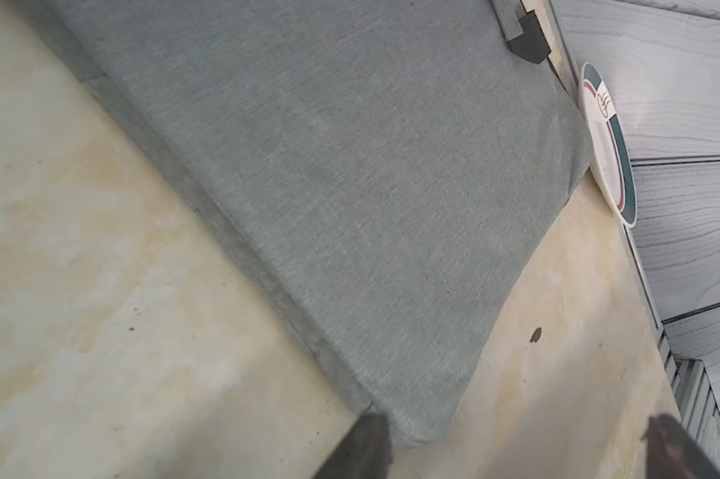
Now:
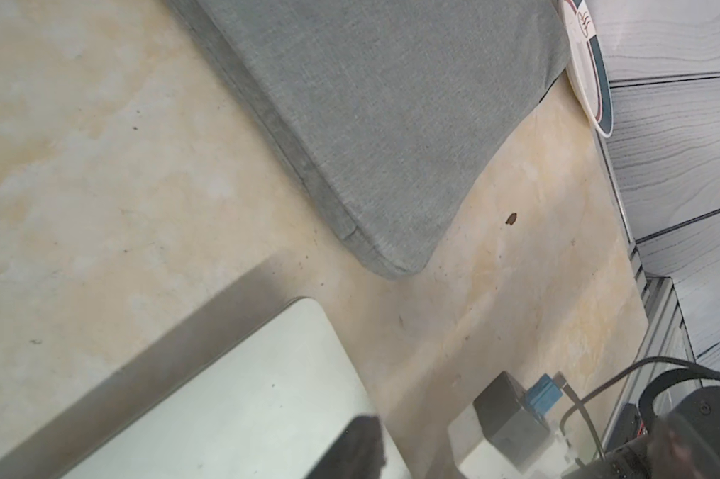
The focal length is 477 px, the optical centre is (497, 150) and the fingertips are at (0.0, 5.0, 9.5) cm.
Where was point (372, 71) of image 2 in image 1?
[388, 223]
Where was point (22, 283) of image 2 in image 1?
out of view
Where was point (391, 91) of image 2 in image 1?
[409, 239]
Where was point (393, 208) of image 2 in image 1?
[412, 373]
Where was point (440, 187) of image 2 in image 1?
[462, 335]
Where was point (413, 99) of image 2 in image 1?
[432, 243]
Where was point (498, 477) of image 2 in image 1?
out of view
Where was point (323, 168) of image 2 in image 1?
[336, 345]
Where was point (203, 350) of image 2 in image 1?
out of view
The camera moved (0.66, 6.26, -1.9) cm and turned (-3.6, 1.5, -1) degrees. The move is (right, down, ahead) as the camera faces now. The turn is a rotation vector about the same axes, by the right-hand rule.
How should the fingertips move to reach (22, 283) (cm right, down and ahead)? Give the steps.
In image 1: out of view, so can't triangulate
Depth by eye ≈ 17.8 cm
Right of the camera ≈ -17.9 cm
Down from the camera ≈ 4.6 cm
Offset = (right, down, depth) - fingertips = (-17.9, 4.6, 17.8) - (0.0, 5.0, 9.5) = (-17.9, -0.4, 8.3) cm
If I closed now, would that point be between the fingertips? no
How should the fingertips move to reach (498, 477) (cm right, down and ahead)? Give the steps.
In image 1: out of view, so can't triangulate
Depth by eye ≈ 24.1 cm
Right of the camera ≈ 0.0 cm
Down from the camera ≈ 15.5 cm
Offset = (right, down, depth) - fingertips = (0.0, 15.5, 24.1) - (0.0, 5.0, 9.5) = (0.0, 10.5, 14.6) cm
If I closed now, would that point be between the fingertips? no
